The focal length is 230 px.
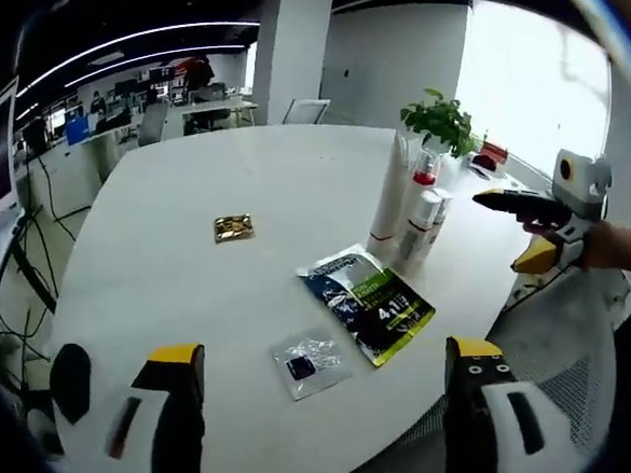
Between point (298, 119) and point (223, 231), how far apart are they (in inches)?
45.80

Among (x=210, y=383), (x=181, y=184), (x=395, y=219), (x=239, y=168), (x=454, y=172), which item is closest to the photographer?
(x=210, y=383)

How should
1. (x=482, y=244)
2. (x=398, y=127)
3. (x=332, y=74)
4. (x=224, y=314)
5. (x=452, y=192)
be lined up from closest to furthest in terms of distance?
(x=224, y=314) → (x=482, y=244) → (x=452, y=192) → (x=398, y=127) → (x=332, y=74)

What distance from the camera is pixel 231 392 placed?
166mm

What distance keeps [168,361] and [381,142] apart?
1.137 metres

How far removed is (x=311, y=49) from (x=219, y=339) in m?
3.244

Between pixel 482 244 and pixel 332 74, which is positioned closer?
pixel 482 244

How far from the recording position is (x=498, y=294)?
29.1 cm

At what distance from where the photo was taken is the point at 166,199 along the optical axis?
0.416m

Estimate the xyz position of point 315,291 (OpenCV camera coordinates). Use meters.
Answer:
(0.000, 0.068, 0.275)

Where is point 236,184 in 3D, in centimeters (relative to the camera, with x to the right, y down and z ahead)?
(-18.0, -11.8, 49.0)

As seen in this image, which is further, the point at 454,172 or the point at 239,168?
the point at 454,172

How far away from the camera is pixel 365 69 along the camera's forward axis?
2.555 m

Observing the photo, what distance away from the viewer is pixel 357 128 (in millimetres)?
1264

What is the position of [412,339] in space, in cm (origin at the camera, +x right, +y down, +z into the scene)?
(11.4, 12.2, 23.1)

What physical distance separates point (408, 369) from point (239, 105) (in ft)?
9.042

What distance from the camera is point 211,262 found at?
0.297m

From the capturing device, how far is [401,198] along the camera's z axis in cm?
28.7

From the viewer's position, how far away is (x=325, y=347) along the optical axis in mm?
220

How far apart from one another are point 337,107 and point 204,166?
3285mm

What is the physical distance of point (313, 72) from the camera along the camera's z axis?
2.469m

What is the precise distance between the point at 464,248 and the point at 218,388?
465 millimetres
